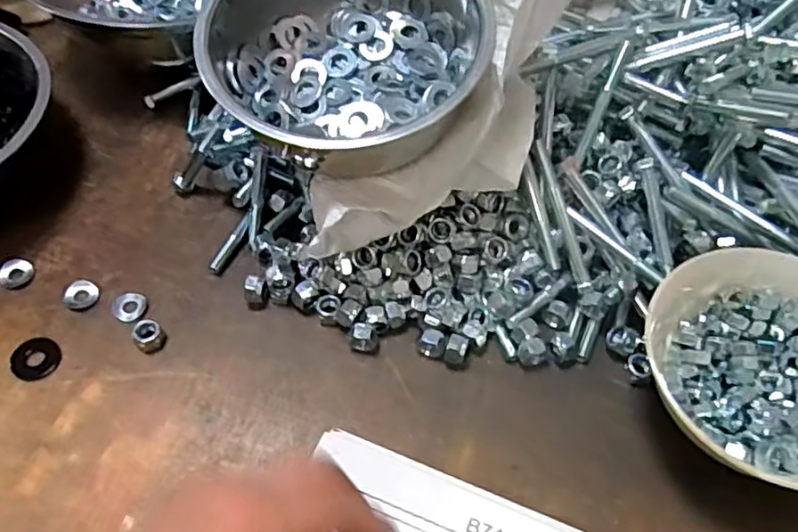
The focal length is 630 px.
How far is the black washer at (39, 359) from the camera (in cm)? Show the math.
Opposite edges: (9, 359), (62, 359)
Physical span ≈ 3.3 cm
Span in the image = 62 - 9 = 53 px
Distance = focal length * physical span / span in the image = 630 * 3.3 / 53 = 39.2 cm
